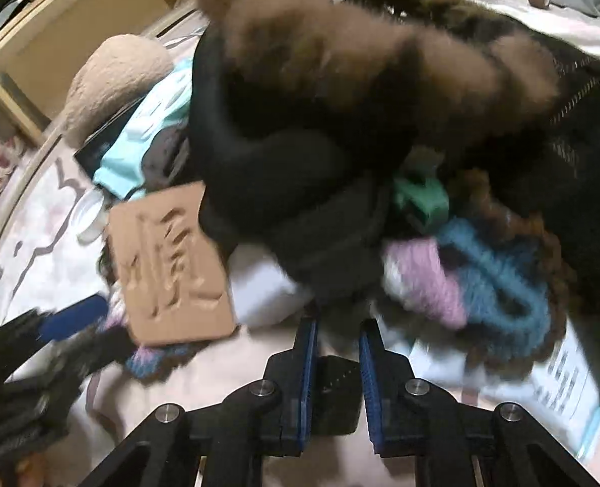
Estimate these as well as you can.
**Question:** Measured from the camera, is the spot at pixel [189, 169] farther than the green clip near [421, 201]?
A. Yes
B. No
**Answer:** A

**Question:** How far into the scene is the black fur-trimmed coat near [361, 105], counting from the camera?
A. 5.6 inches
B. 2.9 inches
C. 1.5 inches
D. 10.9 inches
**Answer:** B

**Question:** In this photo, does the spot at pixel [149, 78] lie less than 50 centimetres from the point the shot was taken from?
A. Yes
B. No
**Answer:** A

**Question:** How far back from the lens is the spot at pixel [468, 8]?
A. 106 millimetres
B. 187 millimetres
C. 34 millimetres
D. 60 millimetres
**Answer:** A

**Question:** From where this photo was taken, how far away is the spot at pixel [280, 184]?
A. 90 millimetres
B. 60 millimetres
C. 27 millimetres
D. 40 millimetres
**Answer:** A

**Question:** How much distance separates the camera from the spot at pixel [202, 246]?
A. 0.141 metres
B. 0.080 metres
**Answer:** A

